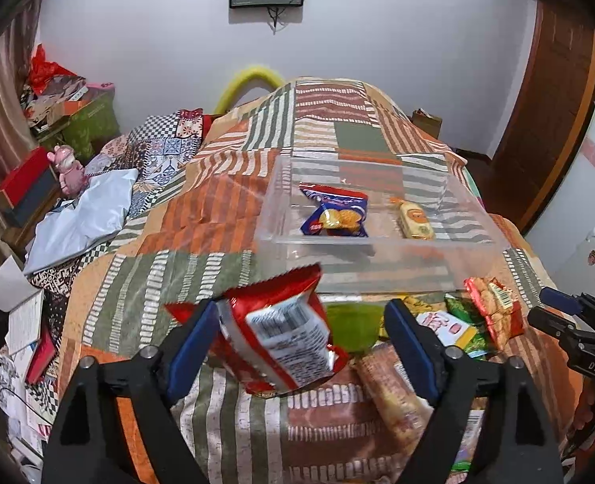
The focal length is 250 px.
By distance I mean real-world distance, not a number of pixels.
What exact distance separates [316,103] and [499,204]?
1.74 meters

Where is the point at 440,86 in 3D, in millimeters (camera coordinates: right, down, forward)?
(1035, -1127, 1280)

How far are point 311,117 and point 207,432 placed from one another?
21.59 inches

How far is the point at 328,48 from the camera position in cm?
110.9

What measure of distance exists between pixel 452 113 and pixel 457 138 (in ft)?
0.92

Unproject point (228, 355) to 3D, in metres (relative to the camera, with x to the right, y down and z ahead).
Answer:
(-0.041, 0.068, 0.131)

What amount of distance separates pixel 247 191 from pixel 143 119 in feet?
5.04

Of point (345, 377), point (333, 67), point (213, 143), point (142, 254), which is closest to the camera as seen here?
point (345, 377)

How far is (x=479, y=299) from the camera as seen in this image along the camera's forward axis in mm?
190

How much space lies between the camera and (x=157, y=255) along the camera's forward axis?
0.24m

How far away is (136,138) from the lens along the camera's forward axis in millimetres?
747

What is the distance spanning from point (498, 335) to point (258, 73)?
1557mm

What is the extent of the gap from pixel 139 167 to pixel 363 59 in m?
1.38

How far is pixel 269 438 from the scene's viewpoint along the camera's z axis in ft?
0.46

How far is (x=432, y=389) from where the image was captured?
5.7cm

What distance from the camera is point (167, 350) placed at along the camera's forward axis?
0.07 meters

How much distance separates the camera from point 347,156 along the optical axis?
1.264 ft

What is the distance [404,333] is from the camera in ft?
0.28

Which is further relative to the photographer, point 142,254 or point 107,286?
point 142,254

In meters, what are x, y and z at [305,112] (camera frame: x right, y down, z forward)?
(0.018, -0.291, 0.498)

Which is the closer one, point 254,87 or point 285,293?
point 285,293

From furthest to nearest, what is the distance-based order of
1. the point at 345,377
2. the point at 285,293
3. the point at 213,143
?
the point at 213,143, the point at 345,377, the point at 285,293

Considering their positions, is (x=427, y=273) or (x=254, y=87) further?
(x=254, y=87)
